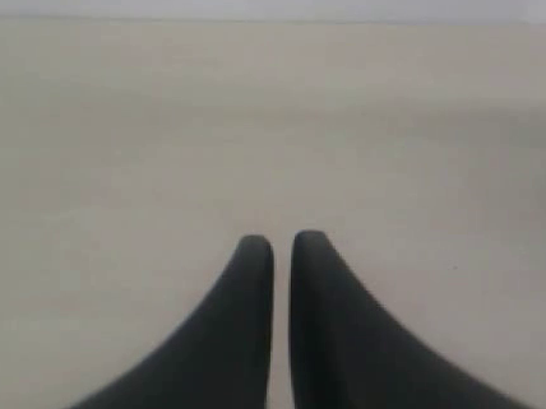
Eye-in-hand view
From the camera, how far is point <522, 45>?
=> Approximately 617 millimeters.
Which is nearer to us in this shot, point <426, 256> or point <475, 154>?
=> Point <426, 256>.
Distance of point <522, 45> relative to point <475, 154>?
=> Approximately 221 millimeters.
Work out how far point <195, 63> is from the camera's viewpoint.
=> Approximately 575 millimeters.
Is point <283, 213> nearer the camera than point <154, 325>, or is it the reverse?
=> Point <154, 325>.
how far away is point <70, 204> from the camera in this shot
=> Approximately 413 millimeters.
